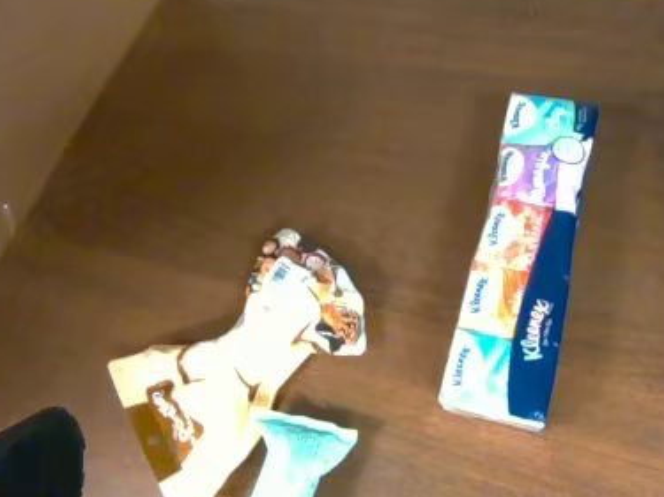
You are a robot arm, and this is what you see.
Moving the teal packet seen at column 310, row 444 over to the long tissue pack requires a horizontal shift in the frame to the right.
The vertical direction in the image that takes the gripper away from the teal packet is up.
